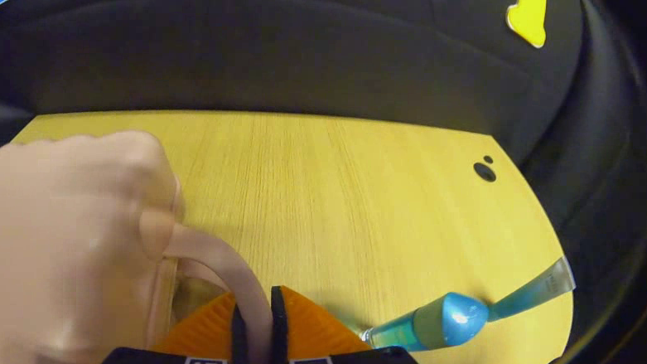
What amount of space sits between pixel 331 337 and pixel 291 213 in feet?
0.765

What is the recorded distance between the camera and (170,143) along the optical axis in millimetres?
359

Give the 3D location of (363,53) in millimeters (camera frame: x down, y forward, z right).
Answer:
(-206, 345, 66)

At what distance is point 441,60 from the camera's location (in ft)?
1.182

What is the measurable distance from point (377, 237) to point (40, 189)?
13.11 inches

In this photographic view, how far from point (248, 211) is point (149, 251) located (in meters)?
0.183

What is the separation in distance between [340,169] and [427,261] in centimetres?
19.1

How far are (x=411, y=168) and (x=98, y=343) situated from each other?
44.8 centimetres

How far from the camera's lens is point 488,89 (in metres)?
0.422

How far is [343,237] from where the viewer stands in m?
0.308

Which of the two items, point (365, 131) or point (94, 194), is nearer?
point (94, 194)

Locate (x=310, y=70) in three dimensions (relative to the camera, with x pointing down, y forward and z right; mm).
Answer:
(-186, 367, -13)

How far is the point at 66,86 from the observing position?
286 millimetres

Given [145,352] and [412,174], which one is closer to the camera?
[145,352]

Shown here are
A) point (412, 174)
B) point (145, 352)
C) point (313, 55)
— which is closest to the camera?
point (145, 352)

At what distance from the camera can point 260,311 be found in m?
0.107

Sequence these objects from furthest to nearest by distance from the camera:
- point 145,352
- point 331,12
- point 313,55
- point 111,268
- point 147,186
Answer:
point 313,55, point 331,12, point 147,186, point 111,268, point 145,352

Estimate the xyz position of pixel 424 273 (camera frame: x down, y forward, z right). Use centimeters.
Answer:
(12.3, 29.2, 12.7)

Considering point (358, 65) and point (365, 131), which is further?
point (365, 131)

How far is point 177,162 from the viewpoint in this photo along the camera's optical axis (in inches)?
13.22

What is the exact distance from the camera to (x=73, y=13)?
0.163 metres

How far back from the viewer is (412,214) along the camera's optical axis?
1.171ft

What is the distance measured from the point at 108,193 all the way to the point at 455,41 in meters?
0.469
